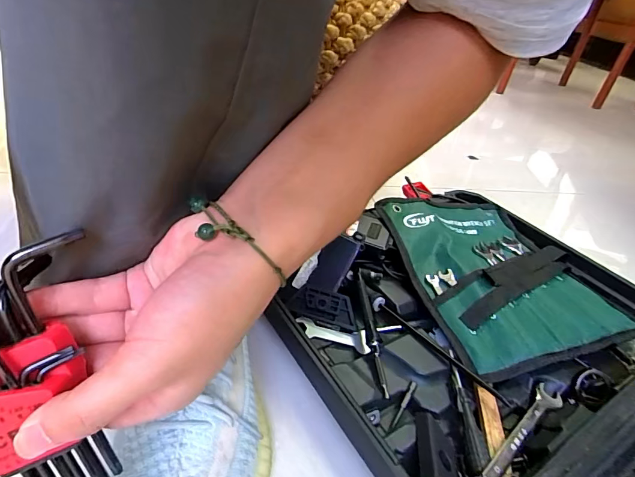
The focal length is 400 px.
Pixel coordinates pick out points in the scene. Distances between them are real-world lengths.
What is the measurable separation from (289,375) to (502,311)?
9.01 inches

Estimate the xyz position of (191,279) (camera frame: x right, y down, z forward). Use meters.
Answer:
(-0.054, 0.017, 0.171)

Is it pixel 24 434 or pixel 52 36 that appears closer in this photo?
pixel 52 36

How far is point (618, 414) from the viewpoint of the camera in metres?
0.351

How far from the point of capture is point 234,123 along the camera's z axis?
0.637 feet

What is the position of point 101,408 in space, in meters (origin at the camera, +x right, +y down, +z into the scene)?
(-0.085, 0.067, 0.156)

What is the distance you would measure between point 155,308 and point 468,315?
0.348m

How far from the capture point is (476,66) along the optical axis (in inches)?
9.47

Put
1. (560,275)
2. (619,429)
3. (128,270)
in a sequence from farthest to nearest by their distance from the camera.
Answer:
(560,275) > (619,429) > (128,270)

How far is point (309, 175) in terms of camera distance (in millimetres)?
199

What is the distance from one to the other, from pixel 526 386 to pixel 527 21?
0.324 meters

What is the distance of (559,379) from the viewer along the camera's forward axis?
1.325ft

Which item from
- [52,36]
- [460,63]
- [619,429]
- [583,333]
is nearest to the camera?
[52,36]

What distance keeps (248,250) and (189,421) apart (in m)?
0.165

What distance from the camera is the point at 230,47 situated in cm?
16.6

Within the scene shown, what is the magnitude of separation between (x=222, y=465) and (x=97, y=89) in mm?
245

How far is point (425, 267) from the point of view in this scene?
18.67 inches

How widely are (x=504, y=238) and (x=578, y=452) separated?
1.012ft

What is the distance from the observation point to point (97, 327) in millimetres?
194

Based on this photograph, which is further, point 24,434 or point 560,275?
point 560,275

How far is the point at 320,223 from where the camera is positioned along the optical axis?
189 mm

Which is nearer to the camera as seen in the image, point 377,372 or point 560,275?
point 377,372

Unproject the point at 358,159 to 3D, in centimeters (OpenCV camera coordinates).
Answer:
(2.1, -4.2, 21.4)
